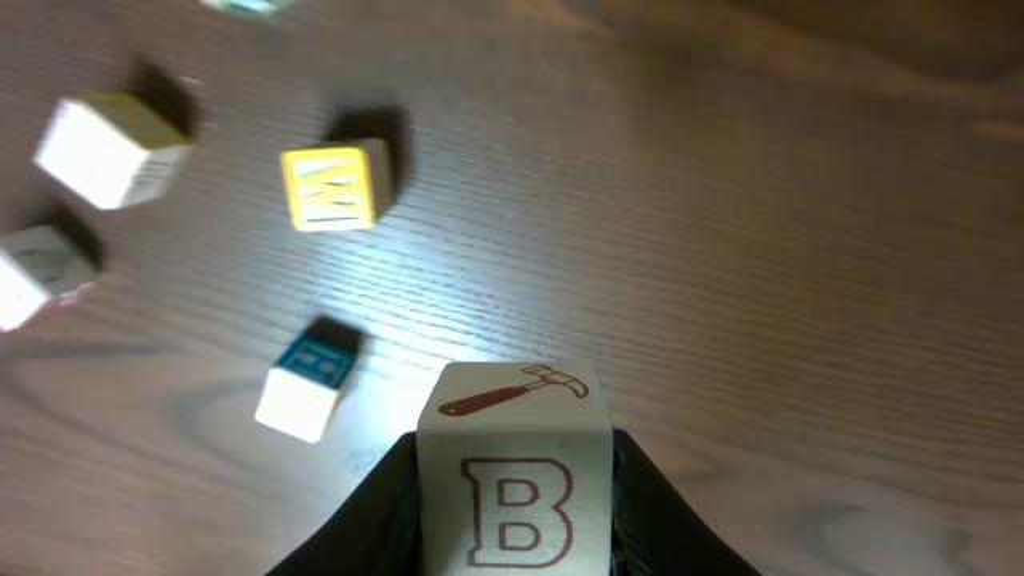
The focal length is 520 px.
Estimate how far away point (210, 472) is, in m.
0.28
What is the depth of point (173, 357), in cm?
25.7
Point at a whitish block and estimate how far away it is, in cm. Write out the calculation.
Pixel: (514, 431)
Edge pixels: (419, 468), (611, 468)
Size in the image = 611 − 419 = 192 px
Real size ≈ 3.0 cm
Distance = focal length × real size ÷ size in the image = 520 × 3.0 ÷ 192 = 8.1 cm
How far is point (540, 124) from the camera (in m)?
0.20
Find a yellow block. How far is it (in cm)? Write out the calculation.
Pixel: (332, 183)
Edge pixels: (289, 192), (385, 184)
Size in the image = √((385 − 289)² + (192 − 184)²) = 96 px
Real size ≈ 3.5 cm
Distance = focal length × real size ÷ size in the image = 520 × 3.5 ÷ 96 = 19.0 cm
